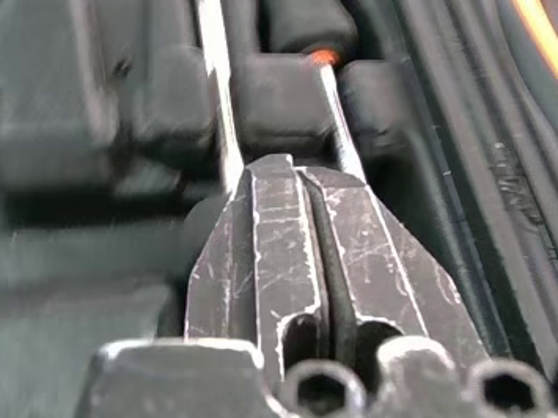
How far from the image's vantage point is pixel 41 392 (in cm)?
9.3

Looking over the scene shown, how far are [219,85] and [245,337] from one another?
7.1 cm

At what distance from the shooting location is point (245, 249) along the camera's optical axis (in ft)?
0.247

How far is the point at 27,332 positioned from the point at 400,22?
9.6 cm

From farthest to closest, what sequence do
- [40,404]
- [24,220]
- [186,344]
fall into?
[24,220] → [40,404] → [186,344]

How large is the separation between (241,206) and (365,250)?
0.064 ft

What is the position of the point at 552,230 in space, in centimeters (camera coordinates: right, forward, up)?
(4.9, 11.5, -0.4)

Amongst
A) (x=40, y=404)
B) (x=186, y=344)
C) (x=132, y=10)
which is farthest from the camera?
(x=132, y=10)

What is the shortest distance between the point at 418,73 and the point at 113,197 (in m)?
0.067

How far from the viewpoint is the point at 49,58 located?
11.9 cm

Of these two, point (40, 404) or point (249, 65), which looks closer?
point (40, 404)

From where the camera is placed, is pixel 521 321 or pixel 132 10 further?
pixel 132 10

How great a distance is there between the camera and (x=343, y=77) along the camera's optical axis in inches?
5.13

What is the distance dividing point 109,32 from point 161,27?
1.3 centimetres

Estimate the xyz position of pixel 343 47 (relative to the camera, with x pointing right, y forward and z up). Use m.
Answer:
(0.014, 0.134, 0.035)

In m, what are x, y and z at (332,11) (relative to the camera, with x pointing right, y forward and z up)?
(0.012, 0.135, 0.043)

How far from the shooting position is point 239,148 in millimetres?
121

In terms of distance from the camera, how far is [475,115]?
0.405 ft

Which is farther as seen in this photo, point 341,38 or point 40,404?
point 341,38

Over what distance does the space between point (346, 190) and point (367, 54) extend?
0.200 ft

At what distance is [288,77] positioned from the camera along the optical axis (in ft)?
0.411

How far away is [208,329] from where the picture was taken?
0.067 meters

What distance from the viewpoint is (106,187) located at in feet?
0.378
